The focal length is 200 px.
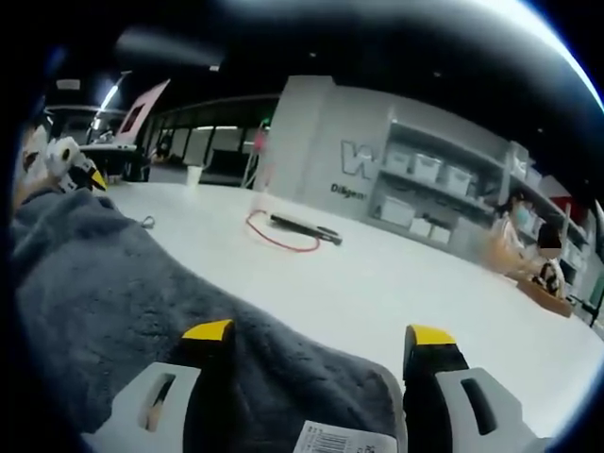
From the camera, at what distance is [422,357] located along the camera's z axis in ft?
0.230

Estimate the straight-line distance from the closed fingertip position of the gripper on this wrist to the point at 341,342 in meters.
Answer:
0.037

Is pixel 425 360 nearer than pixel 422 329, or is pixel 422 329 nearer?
pixel 425 360

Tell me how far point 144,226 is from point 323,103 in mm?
2823

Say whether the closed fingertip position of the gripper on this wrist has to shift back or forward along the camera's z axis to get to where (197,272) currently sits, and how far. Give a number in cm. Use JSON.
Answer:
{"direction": "forward", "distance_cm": 5.5}

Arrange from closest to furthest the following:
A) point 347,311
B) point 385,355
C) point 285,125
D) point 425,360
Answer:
point 425,360 → point 385,355 → point 347,311 → point 285,125

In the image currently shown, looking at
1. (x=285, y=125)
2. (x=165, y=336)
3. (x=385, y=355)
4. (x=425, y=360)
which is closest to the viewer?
(x=425, y=360)

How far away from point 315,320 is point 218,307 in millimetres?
84

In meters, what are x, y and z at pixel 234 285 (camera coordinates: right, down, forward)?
(-0.077, 0.050, 0.184)

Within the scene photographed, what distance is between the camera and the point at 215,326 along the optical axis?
95mm

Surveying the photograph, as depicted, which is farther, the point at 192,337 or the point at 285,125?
the point at 285,125

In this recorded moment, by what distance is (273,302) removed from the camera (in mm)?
176

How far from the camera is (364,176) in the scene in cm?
248.3

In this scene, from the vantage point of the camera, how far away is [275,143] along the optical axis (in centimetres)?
256.8

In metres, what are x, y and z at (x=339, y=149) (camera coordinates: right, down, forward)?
(0.354, -1.140, 2.478)

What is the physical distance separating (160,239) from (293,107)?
287.2cm

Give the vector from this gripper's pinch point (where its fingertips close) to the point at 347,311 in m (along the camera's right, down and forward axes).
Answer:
(0.025, 0.023, 0.065)

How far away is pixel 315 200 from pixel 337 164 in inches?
22.37

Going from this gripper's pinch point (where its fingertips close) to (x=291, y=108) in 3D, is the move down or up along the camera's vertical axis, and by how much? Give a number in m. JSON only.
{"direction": "up", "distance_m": 1.875}

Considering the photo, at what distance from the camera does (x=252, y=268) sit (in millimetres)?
231

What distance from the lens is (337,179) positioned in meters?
2.576

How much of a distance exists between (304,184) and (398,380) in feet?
8.758

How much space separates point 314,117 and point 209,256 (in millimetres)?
2738

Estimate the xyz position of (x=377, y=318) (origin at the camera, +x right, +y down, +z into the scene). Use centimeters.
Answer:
(6.9, 8.8, 19.1)

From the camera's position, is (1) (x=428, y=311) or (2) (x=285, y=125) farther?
(2) (x=285, y=125)

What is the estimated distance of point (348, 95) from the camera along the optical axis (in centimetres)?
225.5

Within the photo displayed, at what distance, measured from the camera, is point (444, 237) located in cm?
189.5
